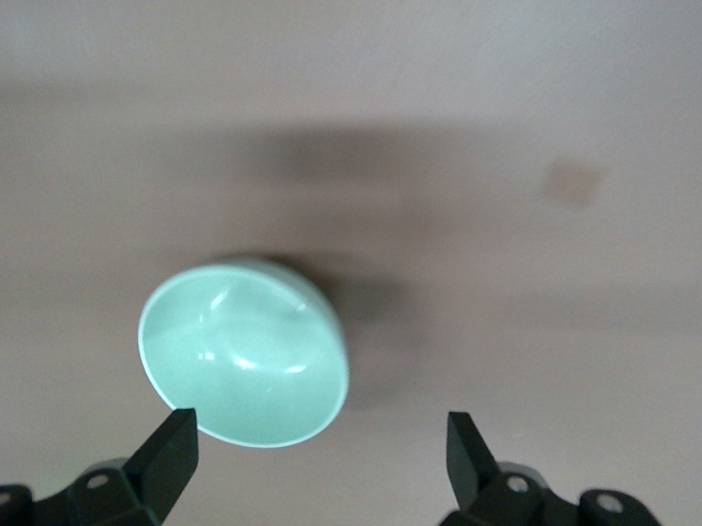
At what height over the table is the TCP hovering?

Approximately 5.2 inches.

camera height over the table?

Approximately 10.0 inches.

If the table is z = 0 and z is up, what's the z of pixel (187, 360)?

Approximately 1.4 inches.

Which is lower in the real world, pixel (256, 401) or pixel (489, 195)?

Pixel (489, 195).

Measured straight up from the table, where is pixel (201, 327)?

Approximately 0.9 inches.

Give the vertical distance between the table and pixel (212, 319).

Approximately 0.7 inches.

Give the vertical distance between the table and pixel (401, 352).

Approximately 0.0 inches.

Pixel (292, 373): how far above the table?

Approximately 0.9 inches.

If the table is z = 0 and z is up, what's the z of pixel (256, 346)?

Approximately 0.7 inches.

